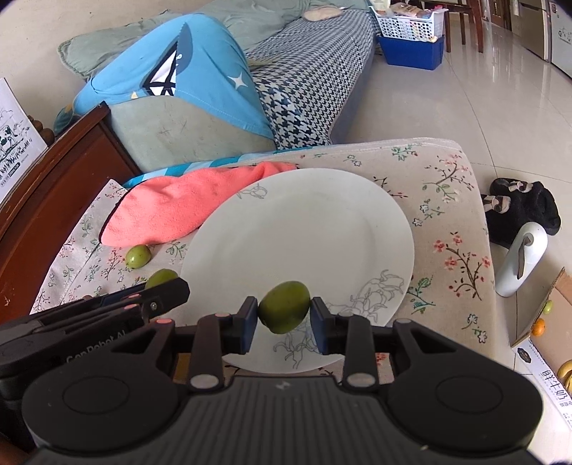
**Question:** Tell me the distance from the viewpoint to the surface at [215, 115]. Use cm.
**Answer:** 34.6 cm.

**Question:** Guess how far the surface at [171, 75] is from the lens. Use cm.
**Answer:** 30.3 cm, roughly.

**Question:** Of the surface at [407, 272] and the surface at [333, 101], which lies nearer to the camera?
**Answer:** It's the surface at [407, 272].

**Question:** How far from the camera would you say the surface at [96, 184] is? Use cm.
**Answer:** Close to 41.8 cm.

